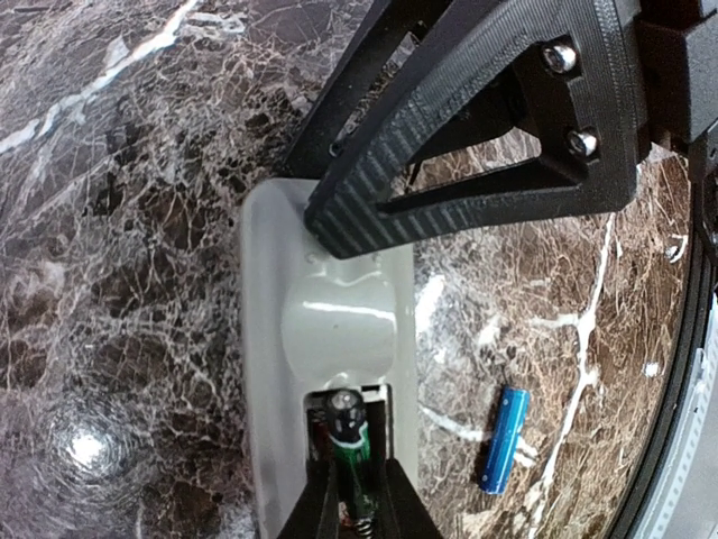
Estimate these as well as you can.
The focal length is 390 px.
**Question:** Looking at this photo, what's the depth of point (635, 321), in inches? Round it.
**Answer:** 7 in.

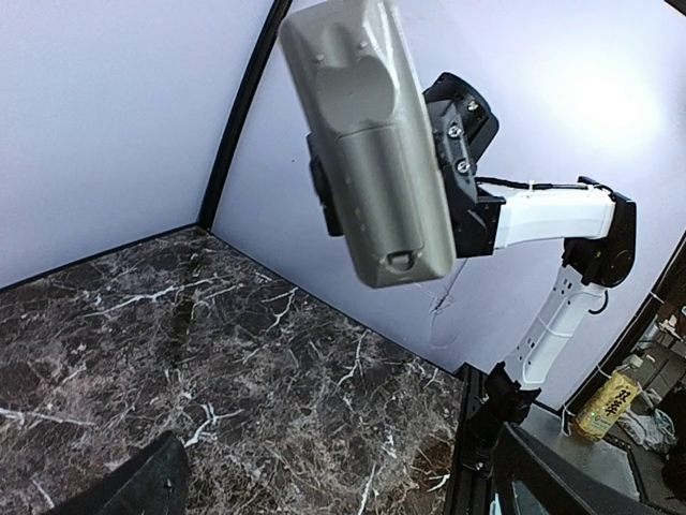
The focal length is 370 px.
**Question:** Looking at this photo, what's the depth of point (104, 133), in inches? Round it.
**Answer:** 20 in.

